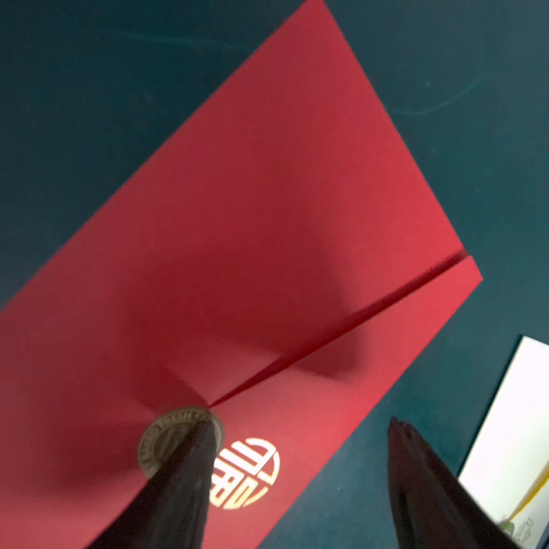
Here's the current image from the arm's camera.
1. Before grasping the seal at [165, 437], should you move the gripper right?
no
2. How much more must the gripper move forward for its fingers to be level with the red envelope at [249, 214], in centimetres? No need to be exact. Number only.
2
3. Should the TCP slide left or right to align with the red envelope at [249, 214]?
left
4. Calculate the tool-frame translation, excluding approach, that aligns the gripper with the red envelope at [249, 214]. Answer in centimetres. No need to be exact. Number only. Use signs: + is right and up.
(-2, 6)
